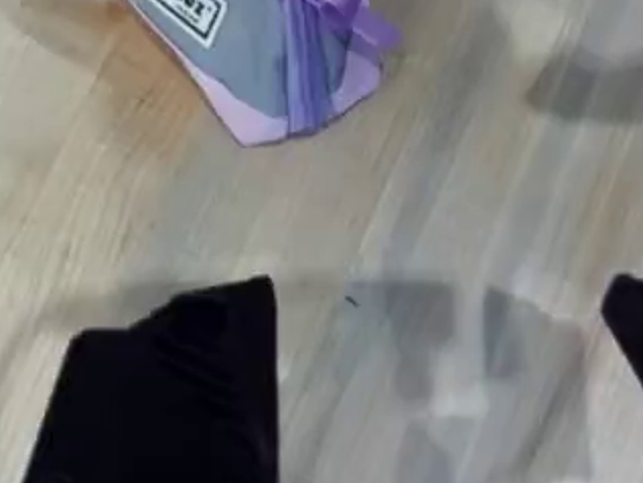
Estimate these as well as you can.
What is the distance between the camera and the spot at (345, 439), in inches? Answer in a sentence.
Answer: The distance between the lens and the spot at (345, 439) is 12.2 inches.
Between the spot at (575, 55) and the spot at (55, 307), which is further from where the shot was taken? Answer in a sentence.
Answer: Comparing how far the spot at (55, 307) and the spot at (575, 55) are from the camera, the farther is the spot at (575, 55).
Length of the straight line joining the spot at (55, 307) and the spot at (577, 214), in inches? Answer in a sentence.
Answer: The spot at (577, 214) lies at a distance from the spot at (55, 307) of about 9.2 inches.
What is the true 3D distance from the spot at (345, 439) to the spot at (516, 309), in inches? Answer in a sentence.
Answer: The spot at (345, 439) and the spot at (516, 309) are 3.7 inches apart.
Give me the depth of the spot at (516, 309). (Unit: inches) Answer in a sentence.
Answer: The estimated depth of the spot at (516, 309) from the camera is 13.0 inches.
How far from the camera would you say the spot at (364, 203) is, in inches? Answer in a sentence.
Answer: Seen from the camera, the spot at (364, 203) lies at a depth of 12.9 inches.
Please tell me the depth of the spot at (577, 214) as seen from the camera. (Unit: inches) Answer in a sentence.
Answer: The scene depth at the spot at (577, 214) is 13.4 inches.
Say the depth of the spot at (483, 396). (Unit: inches) Answer in a sentence.
Answer: The distance between the lens and the spot at (483, 396) is 12.6 inches.
